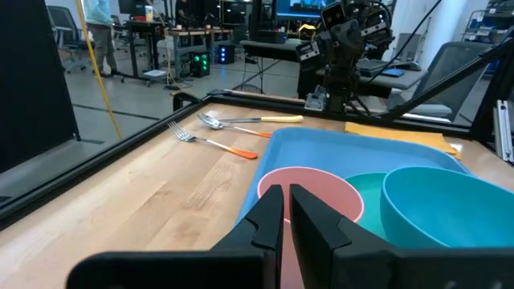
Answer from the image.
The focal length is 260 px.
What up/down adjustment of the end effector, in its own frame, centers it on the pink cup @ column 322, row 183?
Move 49 millimeters down.
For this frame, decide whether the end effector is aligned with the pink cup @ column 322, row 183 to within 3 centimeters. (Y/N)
N
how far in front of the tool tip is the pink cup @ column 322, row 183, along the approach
That'd be 101 millimeters.
